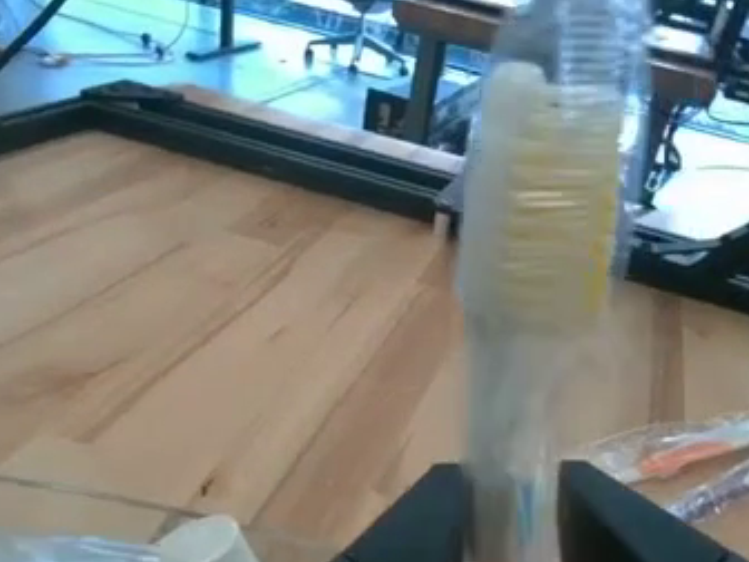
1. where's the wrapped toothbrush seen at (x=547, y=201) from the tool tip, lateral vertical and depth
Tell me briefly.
0.1 in right, 1.7 in up and 0.2 in back to reach the wrapped toothbrush seen at (x=547, y=201).
